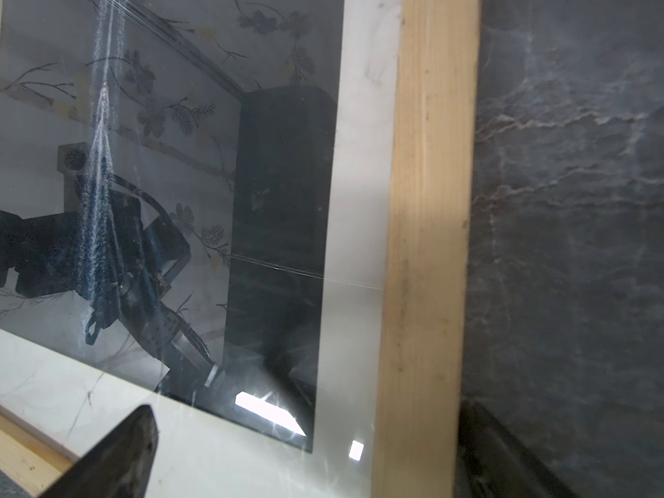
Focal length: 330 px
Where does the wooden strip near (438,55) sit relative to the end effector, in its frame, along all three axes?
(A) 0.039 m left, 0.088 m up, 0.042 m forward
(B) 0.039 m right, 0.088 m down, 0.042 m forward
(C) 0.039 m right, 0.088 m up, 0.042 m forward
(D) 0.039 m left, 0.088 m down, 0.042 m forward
(C)
